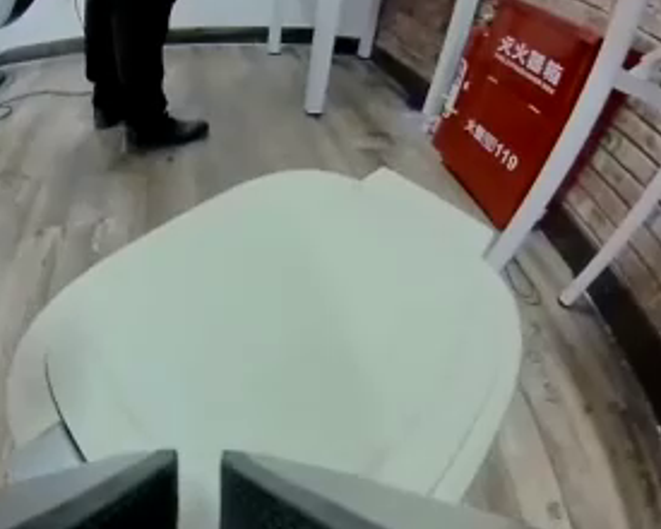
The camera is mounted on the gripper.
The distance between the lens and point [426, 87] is 152 cm.
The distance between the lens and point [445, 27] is 133 cm.
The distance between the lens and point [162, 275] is 17 cm.
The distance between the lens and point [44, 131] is 92 cm.
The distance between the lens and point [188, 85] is 129 cm.
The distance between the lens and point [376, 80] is 167 cm.
